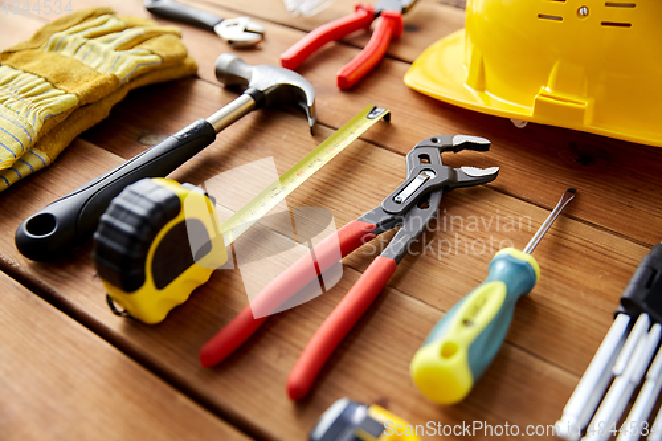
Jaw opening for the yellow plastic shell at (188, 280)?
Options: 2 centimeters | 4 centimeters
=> 4 centimeters
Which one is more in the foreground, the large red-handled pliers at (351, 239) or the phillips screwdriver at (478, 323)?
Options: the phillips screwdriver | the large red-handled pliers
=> the phillips screwdriver
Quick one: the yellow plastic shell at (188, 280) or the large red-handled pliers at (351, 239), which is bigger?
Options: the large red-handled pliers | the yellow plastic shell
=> the large red-handled pliers
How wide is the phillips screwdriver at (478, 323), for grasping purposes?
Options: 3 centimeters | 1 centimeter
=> 3 centimeters
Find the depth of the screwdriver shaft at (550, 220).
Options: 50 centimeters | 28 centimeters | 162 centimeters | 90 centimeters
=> 50 centimeters
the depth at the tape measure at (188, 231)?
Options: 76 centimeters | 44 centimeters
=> 44 centimeters
